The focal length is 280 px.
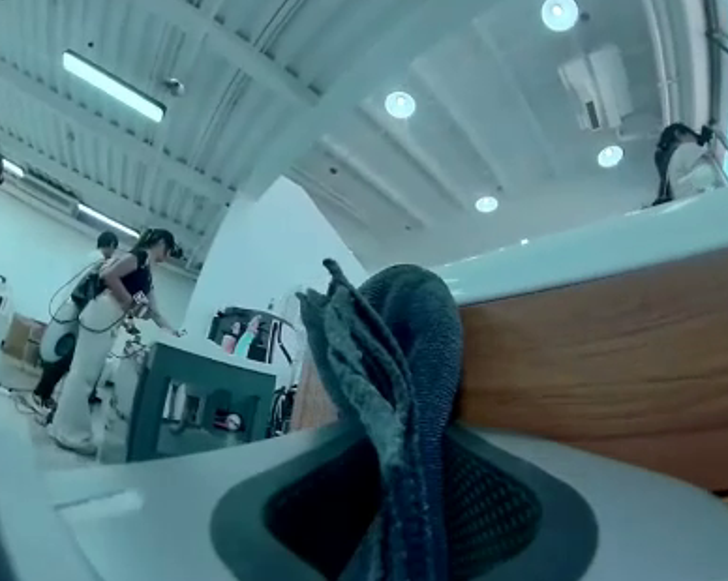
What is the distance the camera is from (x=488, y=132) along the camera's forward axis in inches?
208.67

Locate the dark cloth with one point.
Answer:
(404, 358)

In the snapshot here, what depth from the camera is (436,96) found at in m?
4.807

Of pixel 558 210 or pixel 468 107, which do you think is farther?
pixel 558 210

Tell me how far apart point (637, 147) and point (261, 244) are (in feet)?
24.026

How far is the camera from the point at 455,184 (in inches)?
275.72

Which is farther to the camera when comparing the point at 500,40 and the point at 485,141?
the point at 485,141

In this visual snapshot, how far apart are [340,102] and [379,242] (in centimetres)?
738.7

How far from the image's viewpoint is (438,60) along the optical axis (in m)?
4.095

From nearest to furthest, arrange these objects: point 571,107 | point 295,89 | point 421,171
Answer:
point 295,89 → point 571,107 → point 421,171

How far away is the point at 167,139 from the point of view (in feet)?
9.178

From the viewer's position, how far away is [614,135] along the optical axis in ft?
12.620

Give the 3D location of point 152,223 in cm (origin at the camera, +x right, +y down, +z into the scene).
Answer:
(-365.3, -109.8, 434.8)

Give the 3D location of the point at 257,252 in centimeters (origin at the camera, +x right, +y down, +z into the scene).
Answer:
(-138.1, -49.1, 362.4)

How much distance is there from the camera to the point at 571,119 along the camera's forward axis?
13.916 feet

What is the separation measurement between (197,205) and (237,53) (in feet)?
8.988

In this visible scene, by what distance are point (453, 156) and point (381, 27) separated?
527.3cm

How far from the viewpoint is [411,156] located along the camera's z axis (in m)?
6.395
